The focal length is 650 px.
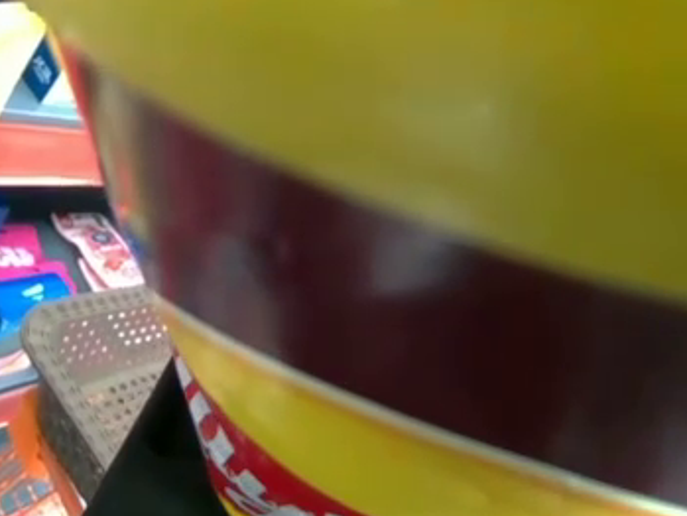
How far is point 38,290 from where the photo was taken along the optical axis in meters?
0.68

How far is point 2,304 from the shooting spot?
0.64 metres

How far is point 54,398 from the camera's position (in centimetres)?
37.9

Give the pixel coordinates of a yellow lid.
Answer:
(404, 262)

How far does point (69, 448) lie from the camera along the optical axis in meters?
0.39

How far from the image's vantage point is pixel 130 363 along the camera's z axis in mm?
498

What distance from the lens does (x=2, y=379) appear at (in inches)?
28.62

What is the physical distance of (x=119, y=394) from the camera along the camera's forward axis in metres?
0.48

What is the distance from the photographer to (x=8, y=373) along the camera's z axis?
73.5cm

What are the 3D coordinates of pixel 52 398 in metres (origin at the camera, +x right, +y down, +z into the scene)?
(-0.181, 0.087, 0.384)
